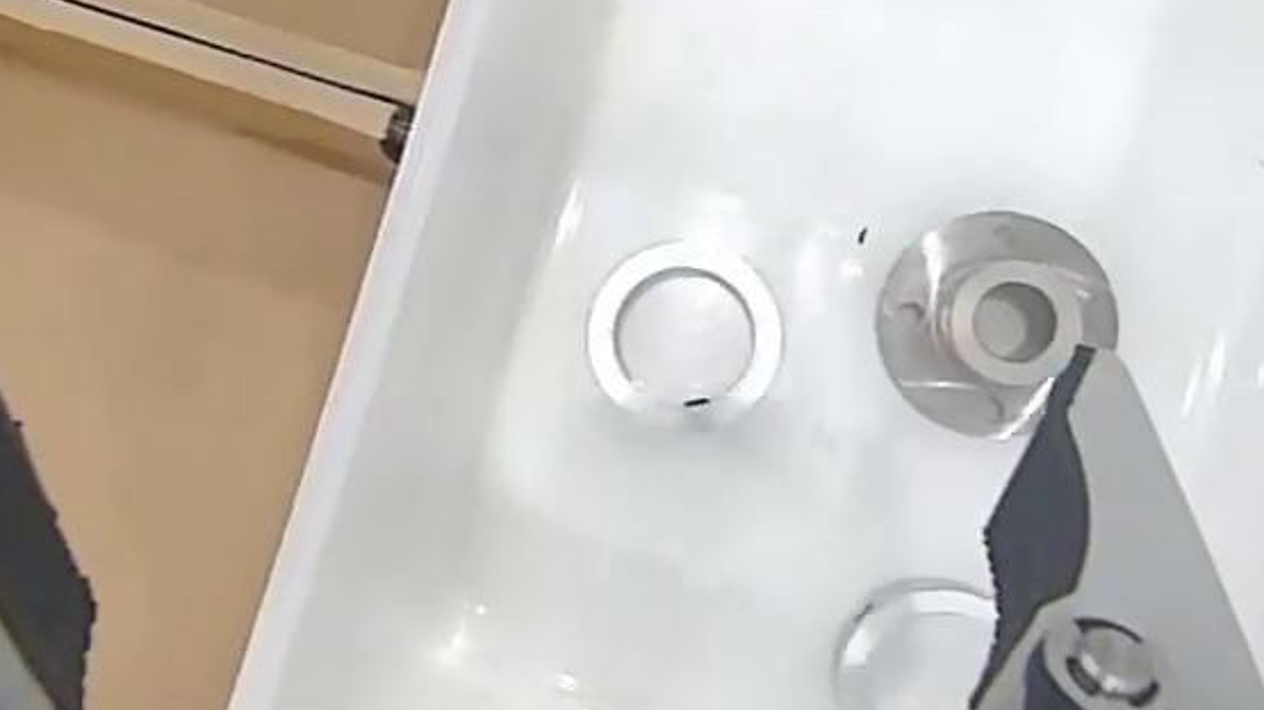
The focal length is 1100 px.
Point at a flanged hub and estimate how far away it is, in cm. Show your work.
Pixel: (987, 322)
Opposite edges: (902, 394), (1074, 238)
Span in the image = √((1074 − 902)² + (394 − 238)²) = 232 px
Physical span ≈ 5.6 cm
Distance from the camera = focal length × physical span / span in the image = 1100 × 5.6 / 232 = 26.6 cm
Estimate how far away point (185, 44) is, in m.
0.253
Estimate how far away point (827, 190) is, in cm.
28.7
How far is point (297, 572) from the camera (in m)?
0.213
